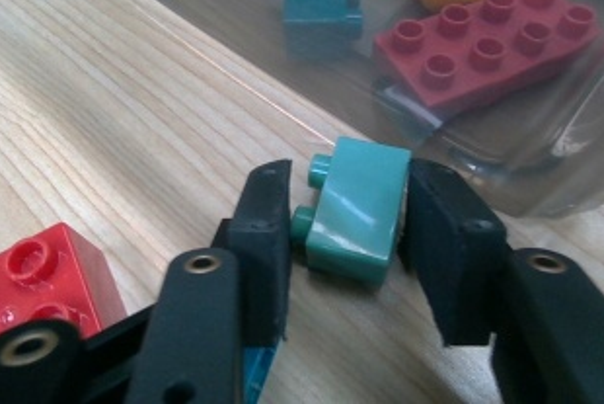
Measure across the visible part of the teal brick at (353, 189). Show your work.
Actual span ~ 3.1 cm
Opposite edges: (334, 272), (364, 143)
Span in pixels = sqrt((364 - 334)**2 + (272 - 143)**2) = 132 px
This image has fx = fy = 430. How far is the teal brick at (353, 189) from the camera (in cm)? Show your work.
Distance = focal length * actual span / span in pixels = 430 * 3.1 / 132 = 10.1 cm
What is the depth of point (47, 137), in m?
0.13
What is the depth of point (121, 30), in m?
0.16
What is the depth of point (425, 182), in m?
0.08
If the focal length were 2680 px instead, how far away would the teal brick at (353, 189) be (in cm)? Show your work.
Distance = focal length * actual span / span in pixels = 2680 * 3.1 / 132 = 62.9 cm
